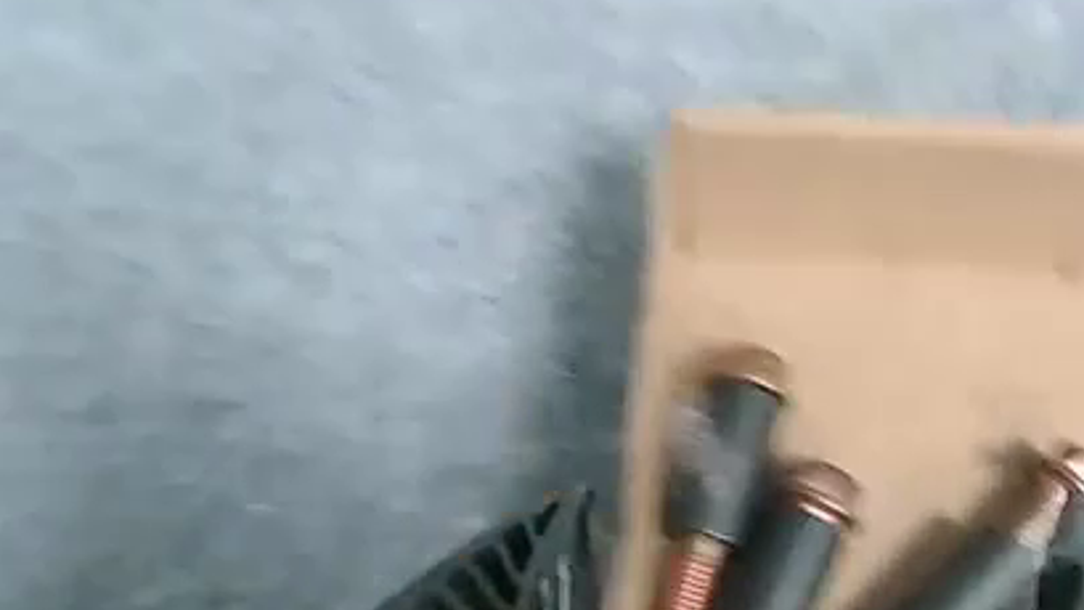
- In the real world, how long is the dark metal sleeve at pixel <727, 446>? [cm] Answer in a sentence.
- It measures roughly 3.2 cm.
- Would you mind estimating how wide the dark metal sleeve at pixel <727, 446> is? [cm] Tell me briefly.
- roughly 1.7 cm
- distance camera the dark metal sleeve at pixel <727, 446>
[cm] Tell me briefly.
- Maybe 24.0 cm.
